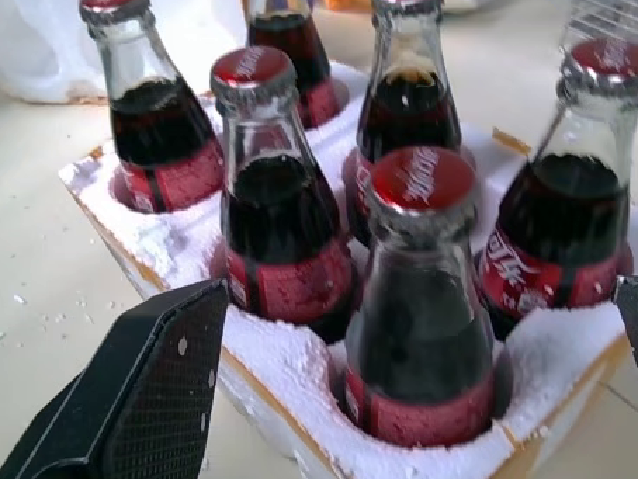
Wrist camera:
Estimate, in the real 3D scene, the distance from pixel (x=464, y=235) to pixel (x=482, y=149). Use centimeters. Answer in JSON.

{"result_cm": 14.4}

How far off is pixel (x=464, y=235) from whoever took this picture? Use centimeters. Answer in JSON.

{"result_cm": 14.3}

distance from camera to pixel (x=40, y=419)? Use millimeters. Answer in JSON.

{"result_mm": 62}

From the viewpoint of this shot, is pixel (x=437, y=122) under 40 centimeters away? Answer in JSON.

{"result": true}

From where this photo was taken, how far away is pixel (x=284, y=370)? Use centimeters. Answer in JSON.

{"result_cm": 20.2}

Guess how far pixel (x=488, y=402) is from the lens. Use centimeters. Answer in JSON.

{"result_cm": 18.1}

